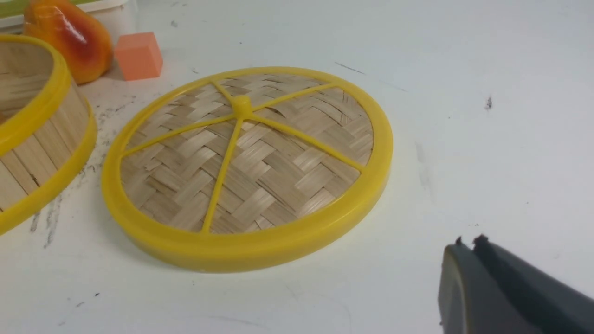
### Which is the more faraway one, the surface at [19, 62] or the surface at [553, 145]? Reply in plain English.
Between the surface at [19, 62] and the surface at [553, 145], the one lying at greater depth is the surface at [19, 62].

### Measured from the camera, is the surface at [266, 85] farther than the surface at [556, 166]?
yes

### If I'm looking through this camera, how far away is the surface at [526, 113]? A rough figure will do. Reply in plain English.
From where the picture was taken, the surface at [526, 113] is about 35cm away.

